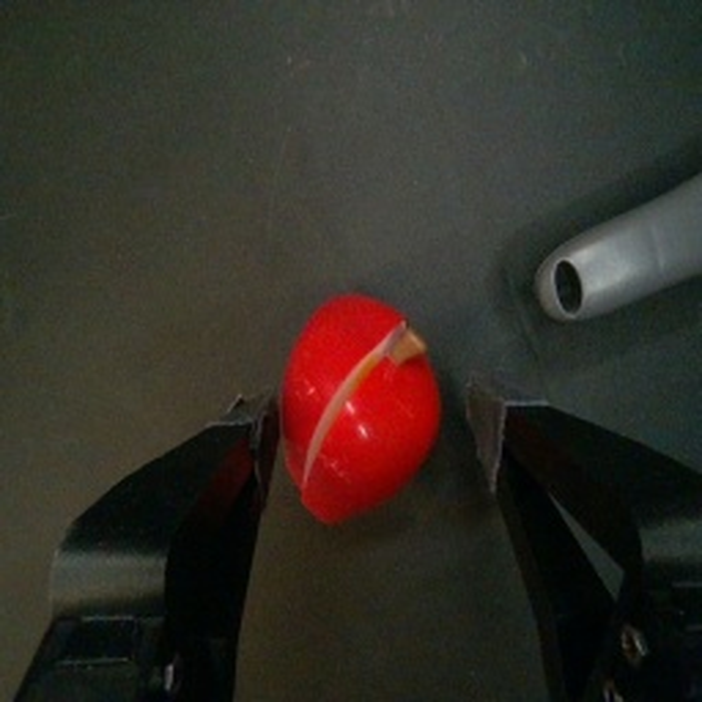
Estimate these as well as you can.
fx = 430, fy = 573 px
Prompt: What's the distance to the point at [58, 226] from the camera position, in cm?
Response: Estimated at 18.8 centimetres.

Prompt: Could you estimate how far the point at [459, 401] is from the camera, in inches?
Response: 6.4 inches, roughly.

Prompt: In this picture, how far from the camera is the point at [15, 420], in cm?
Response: About 19.4 centimetres from the camera.

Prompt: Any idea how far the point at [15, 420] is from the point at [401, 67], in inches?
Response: 8.0 inches or so.

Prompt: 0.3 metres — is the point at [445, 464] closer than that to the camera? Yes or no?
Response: yes

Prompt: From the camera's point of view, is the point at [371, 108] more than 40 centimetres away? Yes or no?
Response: no

